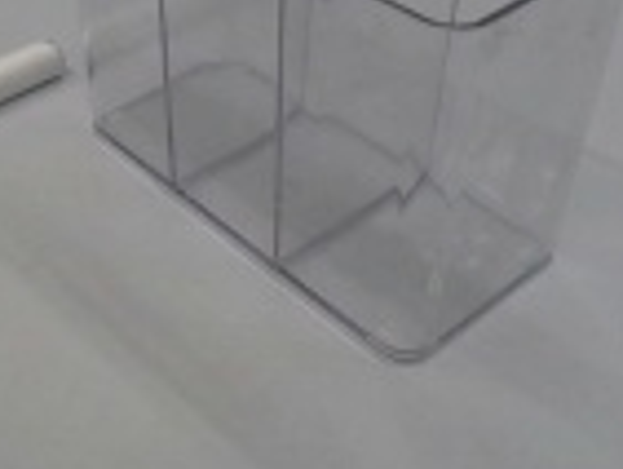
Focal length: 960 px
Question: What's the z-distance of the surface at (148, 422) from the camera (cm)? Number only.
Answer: 20.2

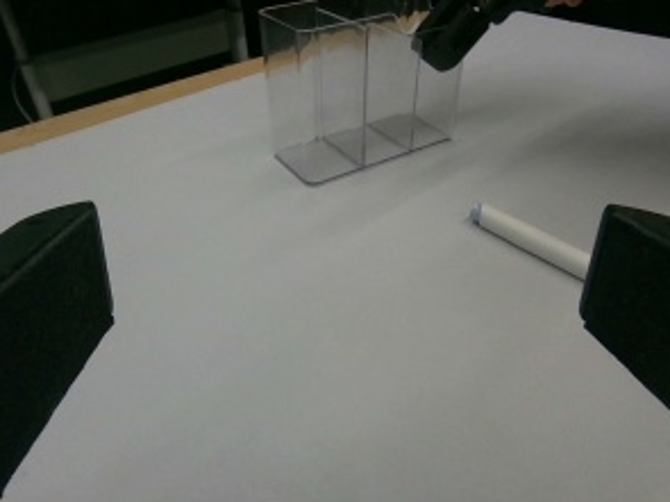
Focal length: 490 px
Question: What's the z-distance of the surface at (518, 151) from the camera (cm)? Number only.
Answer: 36.7

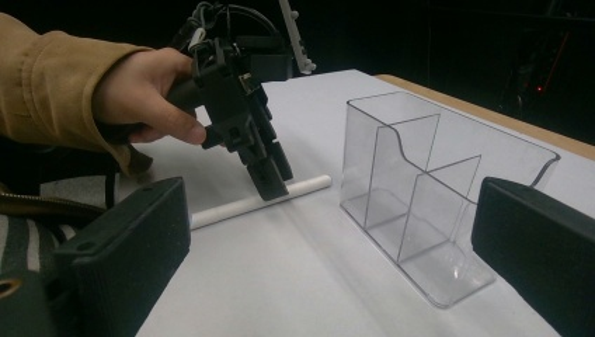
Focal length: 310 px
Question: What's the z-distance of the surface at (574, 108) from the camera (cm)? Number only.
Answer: 163.2

